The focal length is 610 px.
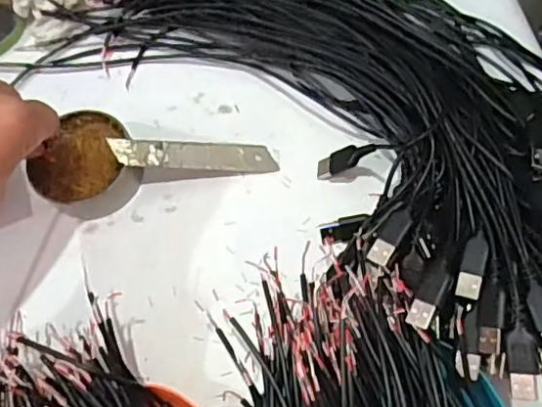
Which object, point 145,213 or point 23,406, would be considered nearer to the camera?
point 23,406

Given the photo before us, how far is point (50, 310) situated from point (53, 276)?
0.022 m

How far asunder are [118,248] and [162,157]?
0.064m

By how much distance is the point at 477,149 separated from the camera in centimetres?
33.3

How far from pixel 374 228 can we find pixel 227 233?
9.9 centimetres

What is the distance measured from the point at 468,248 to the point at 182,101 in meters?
0.219

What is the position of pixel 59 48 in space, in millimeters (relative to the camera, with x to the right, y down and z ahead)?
(-152, -112, 449)

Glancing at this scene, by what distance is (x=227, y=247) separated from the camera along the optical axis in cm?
38.2

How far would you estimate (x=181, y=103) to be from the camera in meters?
0.424

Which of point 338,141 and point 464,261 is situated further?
point 338,141

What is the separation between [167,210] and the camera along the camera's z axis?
397 millimetres

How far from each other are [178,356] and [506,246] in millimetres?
195

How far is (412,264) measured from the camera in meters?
0.322

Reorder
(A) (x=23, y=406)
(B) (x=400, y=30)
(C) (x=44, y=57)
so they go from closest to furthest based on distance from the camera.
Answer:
(A) (x=23, y=406) < (B) (x=400, y=30) < (C) (x=44, y=57)

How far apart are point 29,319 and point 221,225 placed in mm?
125

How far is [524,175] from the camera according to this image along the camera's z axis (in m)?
0.321

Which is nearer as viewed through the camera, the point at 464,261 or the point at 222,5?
the point at 464,261

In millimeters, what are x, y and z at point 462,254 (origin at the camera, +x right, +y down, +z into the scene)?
(102, 27, 315)

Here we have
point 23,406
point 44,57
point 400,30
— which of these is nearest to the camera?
point 23,406

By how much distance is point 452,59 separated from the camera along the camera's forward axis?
15.07 inches

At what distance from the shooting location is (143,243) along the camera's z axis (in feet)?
1.283

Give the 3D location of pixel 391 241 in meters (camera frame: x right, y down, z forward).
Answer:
(0.066, 0.021, 0.327)

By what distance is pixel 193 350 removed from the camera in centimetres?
36.1
